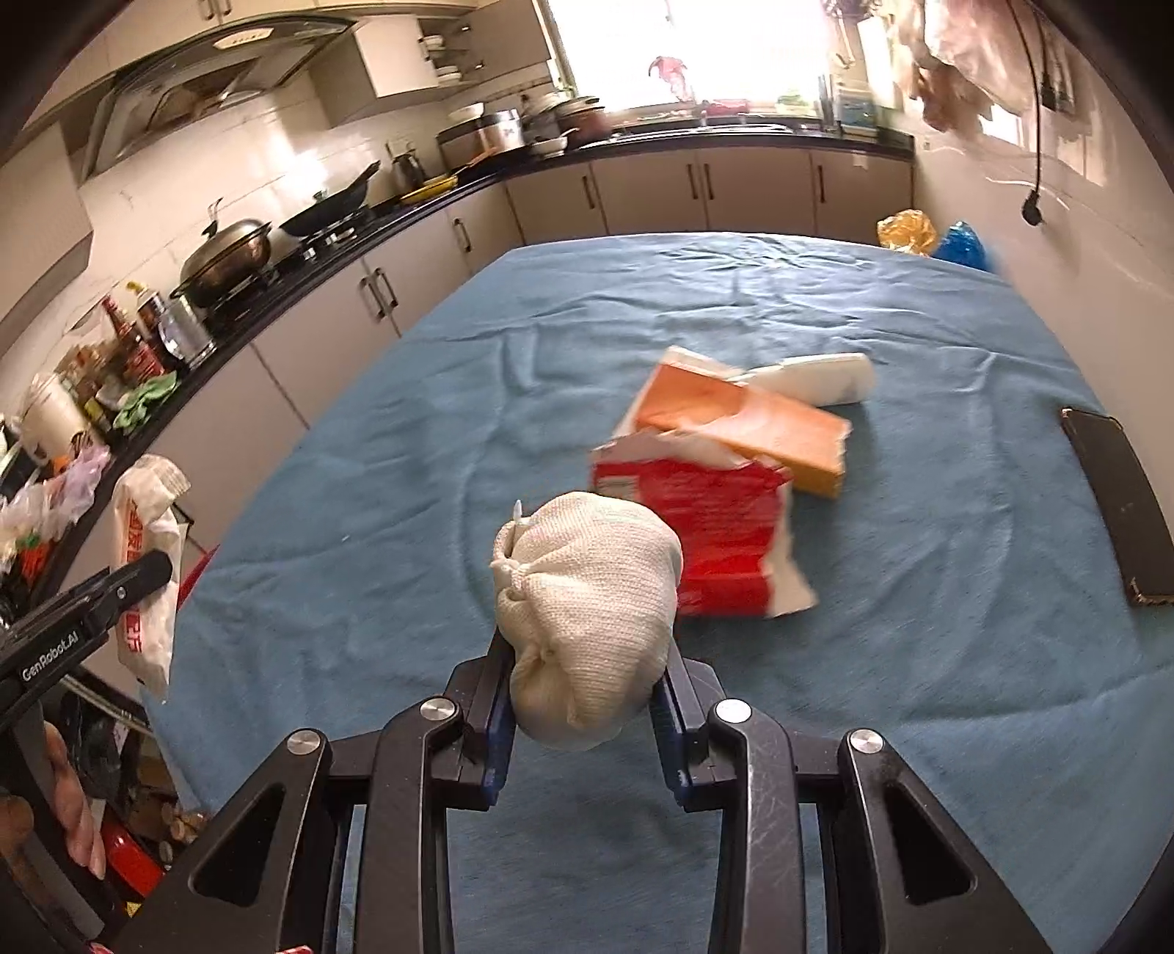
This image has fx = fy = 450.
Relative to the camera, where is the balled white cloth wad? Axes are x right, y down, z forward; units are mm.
(2, 20, 85)
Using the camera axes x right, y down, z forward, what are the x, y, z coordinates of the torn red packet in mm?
(54, 13, 188)
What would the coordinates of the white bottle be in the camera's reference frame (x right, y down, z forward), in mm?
(132, -71, 220)
